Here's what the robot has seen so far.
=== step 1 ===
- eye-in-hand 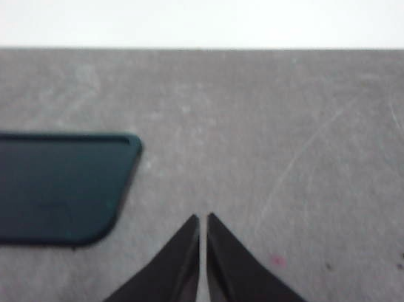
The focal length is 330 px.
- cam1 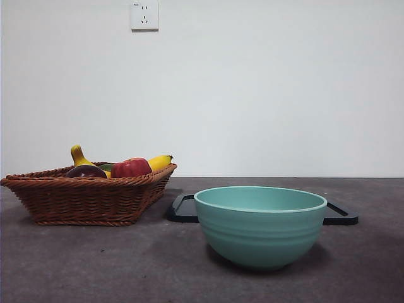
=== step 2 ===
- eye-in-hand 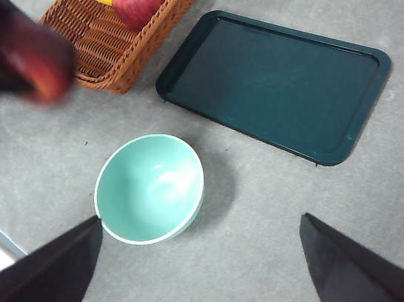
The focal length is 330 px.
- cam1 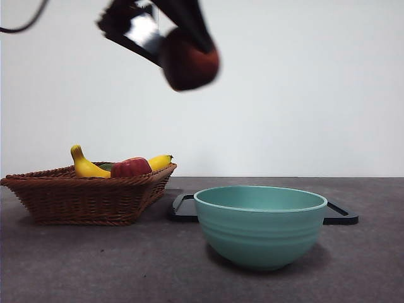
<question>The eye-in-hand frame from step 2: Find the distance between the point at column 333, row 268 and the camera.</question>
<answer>Judging by eye, the point at column 333, row 268 is 9.8cm from the camera.</answer>
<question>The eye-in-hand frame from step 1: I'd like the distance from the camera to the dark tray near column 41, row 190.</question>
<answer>The z-distance from the camera to the dark tray near column 41, row 190 is 31.9cm.</answer>
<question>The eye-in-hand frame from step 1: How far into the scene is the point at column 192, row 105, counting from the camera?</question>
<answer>The point at column 192, row 105 appears at a camera distance of 47.5cm.</answer>
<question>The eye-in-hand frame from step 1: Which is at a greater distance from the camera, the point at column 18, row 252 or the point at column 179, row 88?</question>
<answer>Looking at the point at column 18, row 252 and the point at column 179, row 88, the one further back is the point at column 179, row 88.</answer>
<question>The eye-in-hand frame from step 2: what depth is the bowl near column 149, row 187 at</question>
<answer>The z-distance from the camera to the bowl near column 149, row 187 is 40.5cm.</answer>
